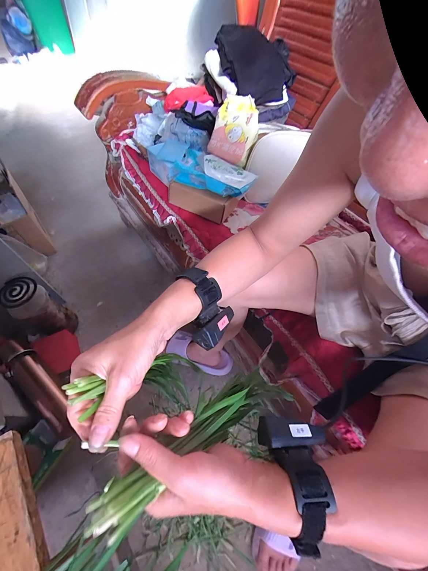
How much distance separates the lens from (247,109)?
658mm

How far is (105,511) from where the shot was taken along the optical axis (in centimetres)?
18.0

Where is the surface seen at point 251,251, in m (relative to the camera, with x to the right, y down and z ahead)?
(0.057, -0.051, 0.351)

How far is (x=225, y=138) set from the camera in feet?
2.238

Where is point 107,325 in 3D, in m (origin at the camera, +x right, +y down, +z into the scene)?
(-0.417, 0.156, 0.917)

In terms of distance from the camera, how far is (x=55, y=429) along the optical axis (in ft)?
1.913

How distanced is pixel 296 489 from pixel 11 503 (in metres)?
0.258

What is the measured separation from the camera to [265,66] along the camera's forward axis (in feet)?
2.431

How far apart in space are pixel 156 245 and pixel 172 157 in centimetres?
32.3

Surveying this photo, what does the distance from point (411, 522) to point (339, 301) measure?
12.80 inches

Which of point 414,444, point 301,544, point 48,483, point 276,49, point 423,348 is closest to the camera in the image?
point 301,544

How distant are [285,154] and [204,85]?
0.414m

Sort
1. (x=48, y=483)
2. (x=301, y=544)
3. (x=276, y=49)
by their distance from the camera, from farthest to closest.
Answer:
(x=276, y=49) > (x=48, y=483) > (x=301, y=544)

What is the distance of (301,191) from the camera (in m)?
0.276

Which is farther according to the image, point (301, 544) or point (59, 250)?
point (59, 250)

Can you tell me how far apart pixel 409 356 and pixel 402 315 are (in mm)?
73

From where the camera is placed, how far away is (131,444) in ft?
0.684

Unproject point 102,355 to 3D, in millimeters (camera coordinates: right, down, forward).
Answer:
(-108, 68, 227)

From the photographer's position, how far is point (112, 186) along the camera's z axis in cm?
103.3

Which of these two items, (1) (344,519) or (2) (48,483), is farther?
(2) (48,483)

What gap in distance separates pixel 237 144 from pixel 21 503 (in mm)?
796

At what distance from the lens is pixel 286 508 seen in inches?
8.10

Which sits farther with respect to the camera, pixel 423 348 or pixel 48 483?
pixel 48 483
